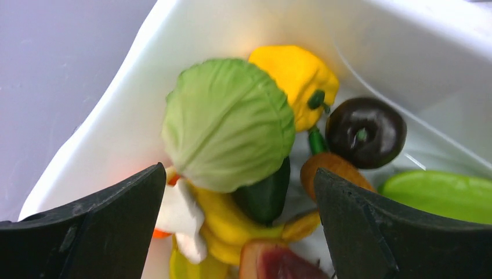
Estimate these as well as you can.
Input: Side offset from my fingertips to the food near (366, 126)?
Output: Right: 0.097 meters
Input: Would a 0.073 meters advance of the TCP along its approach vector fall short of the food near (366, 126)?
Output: Nope
